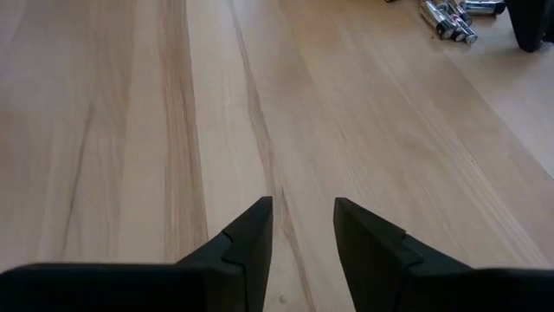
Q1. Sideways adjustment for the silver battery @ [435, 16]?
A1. 14.4 cm to the right.

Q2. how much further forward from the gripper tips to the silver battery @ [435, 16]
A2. 20.8 cm.

